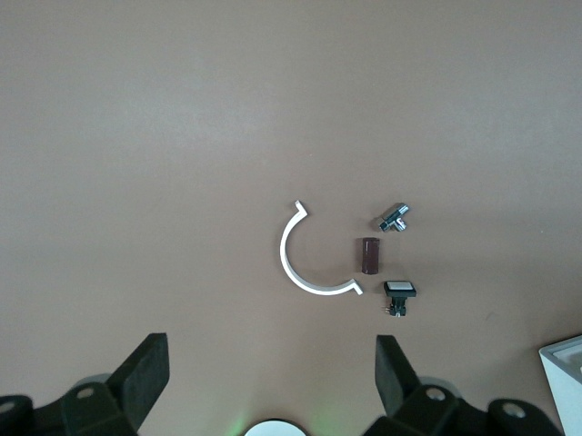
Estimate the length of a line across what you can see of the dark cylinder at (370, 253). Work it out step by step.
Actual span: about 6.4 cm
Edges: (370, 274), (371, 237)
Span in pixels = sqrt((371 - 370)^2 + (274 - 237)^2) = 37 px
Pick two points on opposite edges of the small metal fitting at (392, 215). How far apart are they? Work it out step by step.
Actual span: about 4.1 cm
Edges: (392, 205), (392, 228)
Span in pixels = 228 - 205 = 23 px
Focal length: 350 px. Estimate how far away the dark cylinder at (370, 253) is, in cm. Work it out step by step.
Depth = focal length * actual span / span in pixels = 350 * 6.4 / 37 = 60.5 cm
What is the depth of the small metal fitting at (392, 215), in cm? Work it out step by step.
Depth = focal length * actual span / span in pixels = 350 * 4.1 / 23 = 62.4 cm
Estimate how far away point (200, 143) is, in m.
0.617
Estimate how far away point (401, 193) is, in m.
0.617
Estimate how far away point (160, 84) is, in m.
0.602
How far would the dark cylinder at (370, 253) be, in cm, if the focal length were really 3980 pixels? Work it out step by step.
Depth = focal length * actual span / span in pixels = 3980 * 6.4 / 37 = 688.4 cm
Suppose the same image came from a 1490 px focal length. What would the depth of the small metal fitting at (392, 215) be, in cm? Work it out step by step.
Depth = focal length * actual span / span in pixels = 1490 * 4.1 / 23 = 265.6 cm
